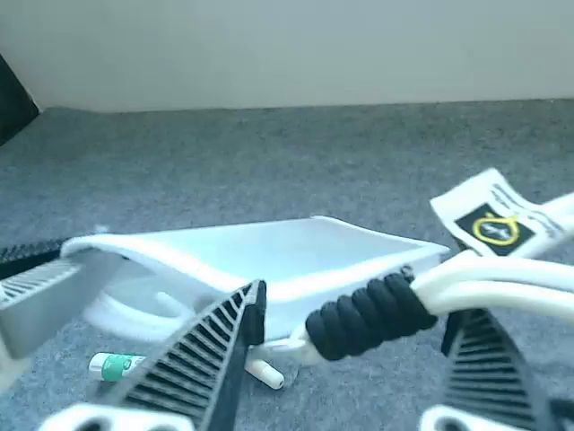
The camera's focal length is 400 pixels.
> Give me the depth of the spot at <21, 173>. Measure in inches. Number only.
22.9
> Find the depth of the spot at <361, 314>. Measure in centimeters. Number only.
11.5
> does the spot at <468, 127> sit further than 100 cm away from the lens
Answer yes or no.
No.
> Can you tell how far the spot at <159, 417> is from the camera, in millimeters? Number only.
75
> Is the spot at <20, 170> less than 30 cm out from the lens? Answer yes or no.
No.
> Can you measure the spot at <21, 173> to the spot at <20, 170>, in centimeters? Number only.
1.4
